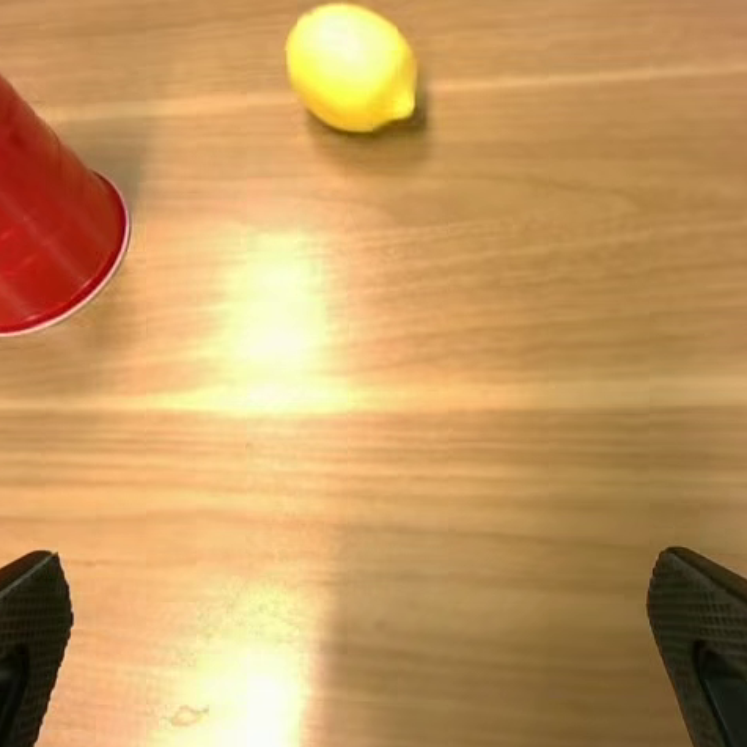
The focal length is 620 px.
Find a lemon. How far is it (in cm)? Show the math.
Location: (351, 66)
Edges: (287, 68), (417, 68)
Apparent size = 417 − 287 = 130 px
Real size ≈ 5.8 cm
Distance from the camera = focal length × real size ÷ apparent size = 620 × 5.8 ÷ 130 = 27.7 cm
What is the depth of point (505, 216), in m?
0.267
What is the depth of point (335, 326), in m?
0.254
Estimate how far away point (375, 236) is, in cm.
27.0
